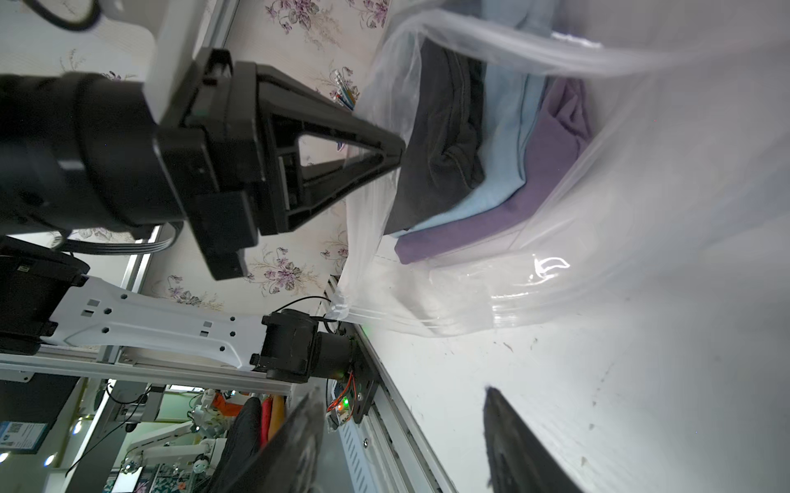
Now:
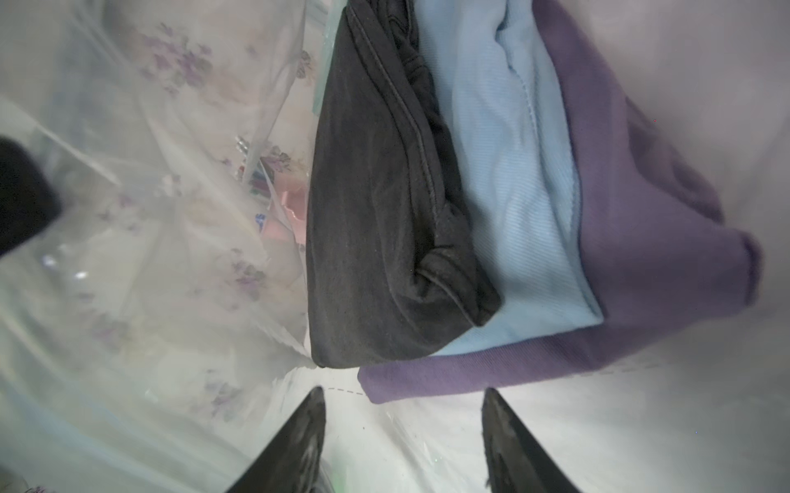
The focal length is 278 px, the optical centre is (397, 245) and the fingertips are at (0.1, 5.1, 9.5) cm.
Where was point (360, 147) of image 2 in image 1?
[427, 87]
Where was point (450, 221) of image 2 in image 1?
[467, 131]
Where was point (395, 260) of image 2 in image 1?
[434, 149]
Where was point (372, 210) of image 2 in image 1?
[426, 124]
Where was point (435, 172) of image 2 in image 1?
[466, 106]
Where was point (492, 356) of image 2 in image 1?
[476, 218]
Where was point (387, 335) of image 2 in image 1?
[421, 198]
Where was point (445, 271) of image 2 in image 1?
[457, 153]
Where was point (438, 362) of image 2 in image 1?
[447, 226]
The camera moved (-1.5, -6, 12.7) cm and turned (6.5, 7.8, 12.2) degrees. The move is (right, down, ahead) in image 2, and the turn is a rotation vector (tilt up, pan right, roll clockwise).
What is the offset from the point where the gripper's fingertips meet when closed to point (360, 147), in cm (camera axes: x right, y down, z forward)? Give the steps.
Match in image 1: (427, 87)
Lens distortion: small, but non-square pixels can throw off triangulation
Depth by eye ≈ 17.9 cm
Right of the camera ≈ -2.4 cm
Down from the camera ≈ -5.9 cm
From the fingertips = (right, down, depth) − fingertips = (-2.4, -5.9, 17.9) − (0.1, 5.1, 9.5) = (-2.5, -11.0, 8.4) cm
Is that point where the fingertips would close? no
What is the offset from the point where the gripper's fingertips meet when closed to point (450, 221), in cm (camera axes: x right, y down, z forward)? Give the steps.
Match in image 1: (467, 131)
Lens distortion: small, but non-square pixels can throw off triangulation
Depth by eye ≈ 13.1 cm
Right of the camera = (x − centre x) × depth / focal length = (450 − 397) × 13.1 / 278 = 2.5 cm
Down from the camera = (y − centre y) × depth / focal length = (221 − 245) × 13.1 / 278 = -1.1 cm
From the fingertips = (right, down, depth) − fingertips = (2.5, -1.1, 13.1) − (0.1, 5.1, 9.5) = (2.4, -6.2, 3.6) cm
Is that point where the fingertips would close? no
